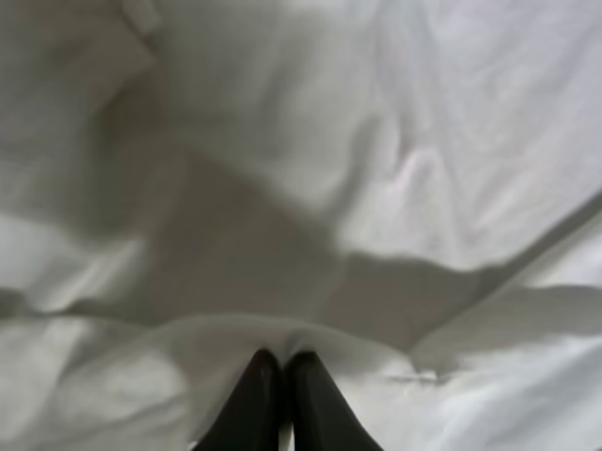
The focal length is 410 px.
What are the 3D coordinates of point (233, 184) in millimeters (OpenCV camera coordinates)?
(-27, -16, 164)

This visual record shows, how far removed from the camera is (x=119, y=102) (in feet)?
0.508

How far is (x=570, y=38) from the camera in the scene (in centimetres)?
17.2

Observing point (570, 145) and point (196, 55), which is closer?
point (196, 55)

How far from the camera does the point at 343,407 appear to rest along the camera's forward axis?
66mm

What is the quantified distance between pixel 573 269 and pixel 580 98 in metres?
0.074

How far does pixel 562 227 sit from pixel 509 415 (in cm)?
8.6

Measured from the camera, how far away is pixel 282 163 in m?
0.165

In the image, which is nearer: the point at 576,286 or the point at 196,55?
the point at 196,55

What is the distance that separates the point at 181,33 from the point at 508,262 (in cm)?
16.6

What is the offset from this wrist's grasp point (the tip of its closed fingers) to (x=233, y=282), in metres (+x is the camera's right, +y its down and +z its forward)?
(-0.023, -0.010, 0.072)

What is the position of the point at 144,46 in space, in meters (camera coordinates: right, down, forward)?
(-0.060, -0.069, 0.154)

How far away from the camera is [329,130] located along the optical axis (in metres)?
0.165

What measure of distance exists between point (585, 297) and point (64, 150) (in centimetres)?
22.6

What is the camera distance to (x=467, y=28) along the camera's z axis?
0.546 feet

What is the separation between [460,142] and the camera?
0.172 m

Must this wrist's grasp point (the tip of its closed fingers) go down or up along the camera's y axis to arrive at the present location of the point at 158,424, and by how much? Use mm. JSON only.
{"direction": "down", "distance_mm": 49}

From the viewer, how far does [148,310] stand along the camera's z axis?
6.43 inches

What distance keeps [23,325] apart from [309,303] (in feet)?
0.377

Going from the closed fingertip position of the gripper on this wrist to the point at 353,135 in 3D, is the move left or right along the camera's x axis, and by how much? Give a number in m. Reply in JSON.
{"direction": "right", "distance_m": 0.026}

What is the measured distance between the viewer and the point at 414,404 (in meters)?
0.177

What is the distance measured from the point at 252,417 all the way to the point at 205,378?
0.113m

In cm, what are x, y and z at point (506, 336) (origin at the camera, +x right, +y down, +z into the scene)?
(8.8, 4.8, 17.7)

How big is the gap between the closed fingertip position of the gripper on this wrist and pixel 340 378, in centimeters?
8.6
